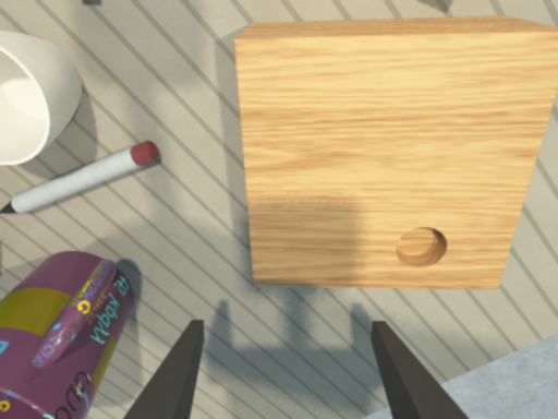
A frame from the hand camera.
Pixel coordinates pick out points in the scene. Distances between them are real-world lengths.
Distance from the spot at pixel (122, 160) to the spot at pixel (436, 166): 15 centimeters
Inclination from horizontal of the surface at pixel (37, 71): 88 degrees
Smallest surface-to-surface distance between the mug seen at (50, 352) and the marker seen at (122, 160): 3 centimeters
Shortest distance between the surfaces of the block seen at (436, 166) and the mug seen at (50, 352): 7 centimeters
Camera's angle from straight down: 30 degrees
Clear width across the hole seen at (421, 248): 2 centimeters
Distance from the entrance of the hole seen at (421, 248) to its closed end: 1 centimeter
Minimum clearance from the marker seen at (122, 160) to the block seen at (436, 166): 5 centimeters
